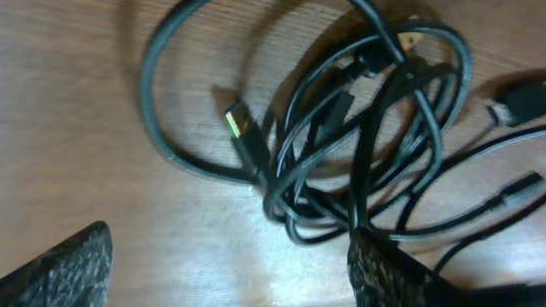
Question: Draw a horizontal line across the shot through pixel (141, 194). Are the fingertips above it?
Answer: no

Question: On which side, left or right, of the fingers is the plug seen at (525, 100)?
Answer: right

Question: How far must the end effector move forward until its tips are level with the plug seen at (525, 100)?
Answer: about 106 millimeters

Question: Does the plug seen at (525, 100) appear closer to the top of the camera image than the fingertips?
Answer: yes

